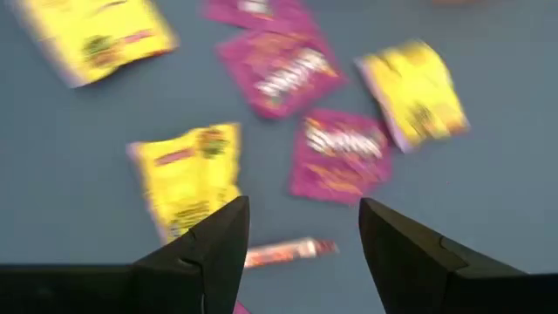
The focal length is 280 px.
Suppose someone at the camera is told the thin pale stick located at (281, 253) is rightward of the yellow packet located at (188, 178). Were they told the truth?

yes

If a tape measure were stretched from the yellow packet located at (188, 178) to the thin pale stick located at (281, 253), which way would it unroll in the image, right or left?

right

